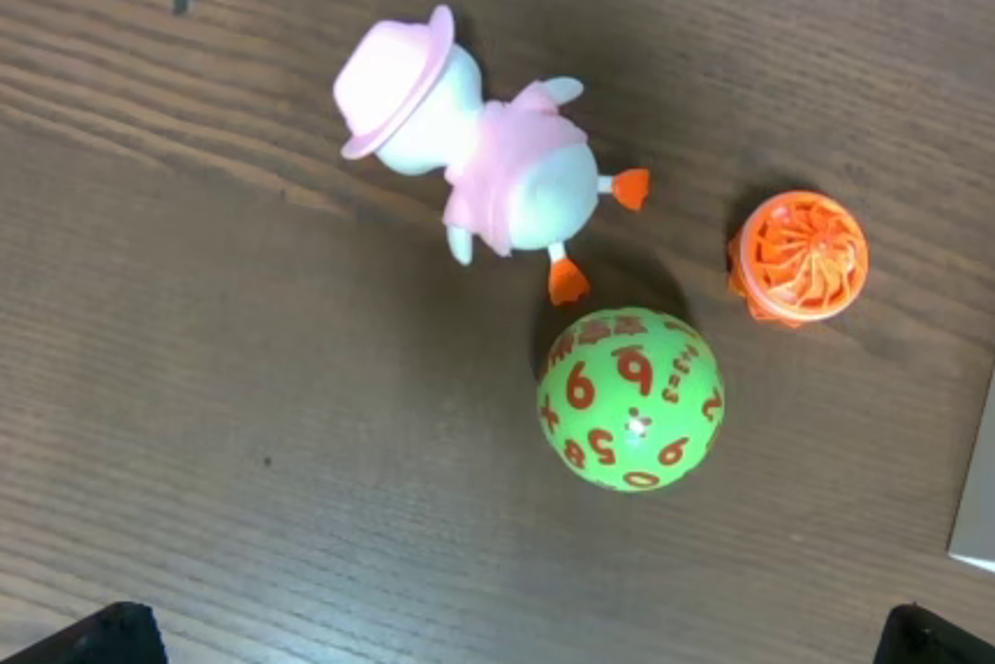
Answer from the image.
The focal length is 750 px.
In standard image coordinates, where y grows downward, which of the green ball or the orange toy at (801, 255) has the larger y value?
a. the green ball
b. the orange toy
a
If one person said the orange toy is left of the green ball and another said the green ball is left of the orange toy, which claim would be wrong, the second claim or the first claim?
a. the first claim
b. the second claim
a
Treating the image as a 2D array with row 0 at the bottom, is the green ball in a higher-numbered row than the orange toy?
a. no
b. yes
a
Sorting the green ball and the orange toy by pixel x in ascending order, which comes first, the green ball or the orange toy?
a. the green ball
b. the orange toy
a
